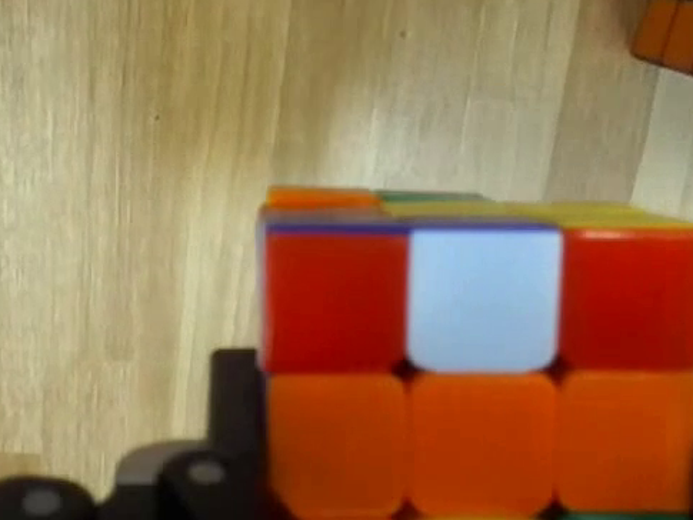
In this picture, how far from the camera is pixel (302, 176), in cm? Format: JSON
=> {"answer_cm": 29}
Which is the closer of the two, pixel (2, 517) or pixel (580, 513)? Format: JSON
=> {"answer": "pixel (2, 517)"}
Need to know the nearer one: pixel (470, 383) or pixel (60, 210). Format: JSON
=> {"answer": "pixel (470, 383)"}
